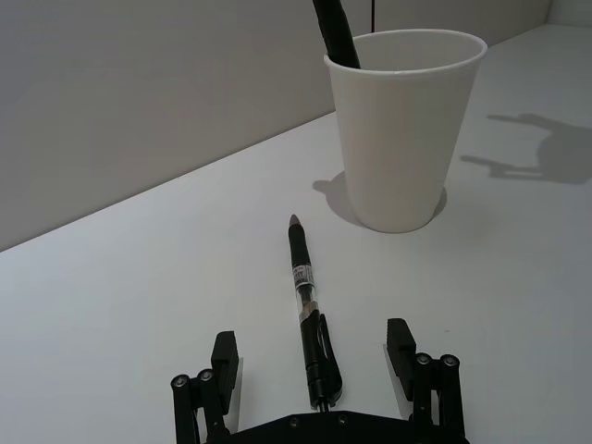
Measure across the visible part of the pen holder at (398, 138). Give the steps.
Physical size ≈ 12.2 cm
Opposite edges: (401, 31), (433, 212)
Size in the image = sqrt((433 - 401)^2 + (212 - 31)^2) = 184 px
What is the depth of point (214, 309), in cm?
21.8
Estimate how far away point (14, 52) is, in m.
0.230
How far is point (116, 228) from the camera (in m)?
0.281
